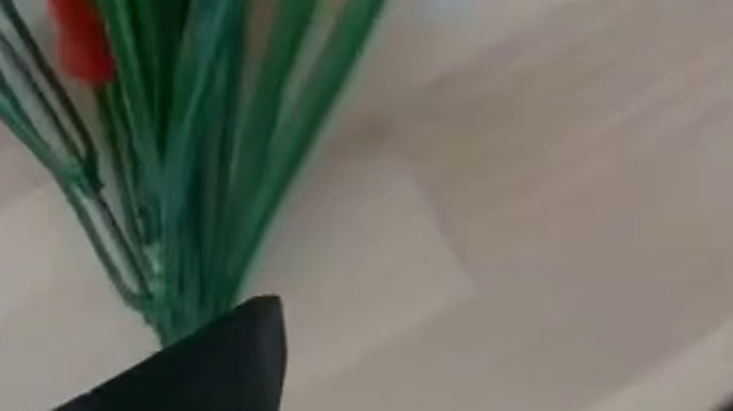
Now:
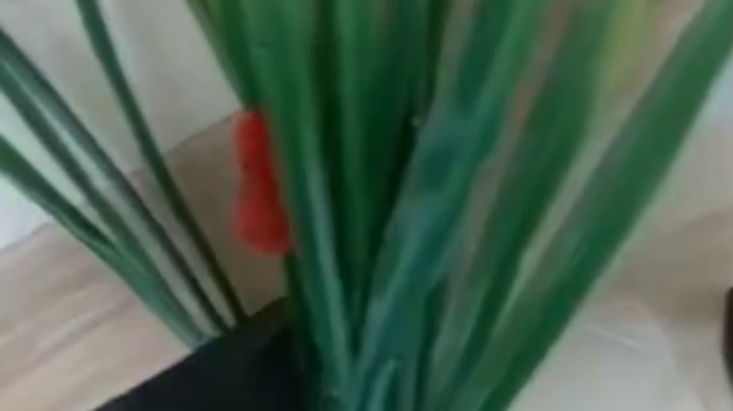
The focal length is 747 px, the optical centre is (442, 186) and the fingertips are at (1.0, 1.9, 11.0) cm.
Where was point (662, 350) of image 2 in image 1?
[406, 177]
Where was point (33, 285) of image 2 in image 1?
out of view
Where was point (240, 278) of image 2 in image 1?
[85, 117]
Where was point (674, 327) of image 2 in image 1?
[413, 160]
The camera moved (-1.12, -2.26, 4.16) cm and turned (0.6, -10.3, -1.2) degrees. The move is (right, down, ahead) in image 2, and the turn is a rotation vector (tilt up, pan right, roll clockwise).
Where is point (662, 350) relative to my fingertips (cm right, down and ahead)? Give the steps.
In image 1: (406, 177)
Lens distortion: small
Without the rotation = (406, 177) rotated by (-0.6, 10.3, 1.2) degrees = (541, 185)
Disparity in y = 185 - 350 = -165 px
Pixels from centre = 185 - 186 = -1 px
Depth = (focal length * move down - pixels from centre * move ahead) / disparity = (747 * (-2.26) - (-1) * 4.16) / (-165) = (-1688.22 - (-4.16)) / (-165) = -1684.06 / (-165) = 10.2 cm
Right of the camera = (x - centre x) * depth / focal length = (662 - 442) * 10.2 / 747 = 3.0 cm
Down from the camera = (y - centre y) * depth / focal length = (350 - 186) * 10.2 / 747 = 2.2 cm
From the fingertips = (right, down, depth) - fingertips = (3.0, 2.2, 10.2) - (1.0, 1.9, 11.0) = (2.0, 0.3, -0.8) cm
Is that point where the fingertips would close? maybe
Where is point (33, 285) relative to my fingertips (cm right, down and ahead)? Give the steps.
In image 1: out of view, so can't triangulate
Estimated depth ≈ 9.8 cm
Right of the camera = (x - centre x) * depth / focal length = (33 - 442) * 9.8 / 747 = -5.4 cm
Down from the camera = (y - centre y) * depth / focal length = (285 - 186) * 9.8 / 747 = 1.3 cm
From the fingertips = (right, down, depth) - fingertips = (-5.4, 1.3, 9.8) - (1.0, 1.9, 11.0) = (-6.4, -0.6, -1.2) cm
Is that point where the fingertips would close? no
